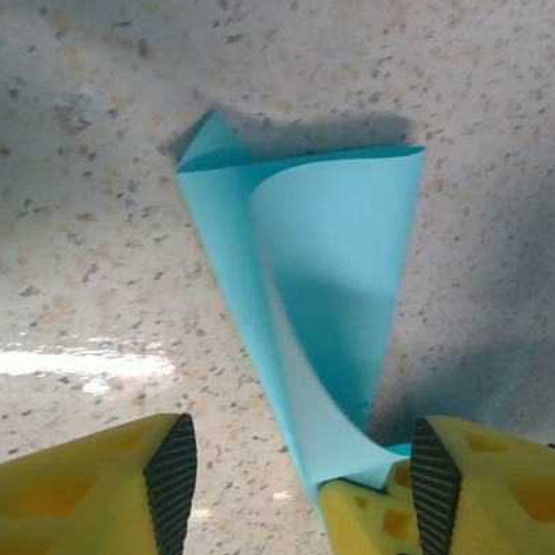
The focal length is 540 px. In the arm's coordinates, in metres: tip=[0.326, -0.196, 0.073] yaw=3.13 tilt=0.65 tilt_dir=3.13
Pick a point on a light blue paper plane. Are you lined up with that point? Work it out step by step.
Light blue paper plane: pixel (303, 234)
Where the gripper would land if lowered straight down: (157, 289)
Error right in the image ~ 0.044 m
Error up in the image ~ 0.005 m
Image right, in the arm's axes = (cos(yaw), sin(yaw)) = (cos(3.13), sin(3.13)) = (-1.000, 0.012)
Image up, in the arm's axes = (-sin(yaw), cos(yaw)) = (-0.012, -1.000)
Move = error right * image right + error up * image up = 0.044 * (-1.000, 0.012) + 0.005 * (-0.012, -1.000) = (-0.044, -0.004) m
New position = tip + move = (0.326, -0.196) + (-0.044, -0.004) = (0.282, -0.200) m
Distance to move = sqrt((-0.044)**2 + (-0.004)**2) = 0.044 m
Lined up (within 0.02 m)? 0.044 >= 0.02, so no
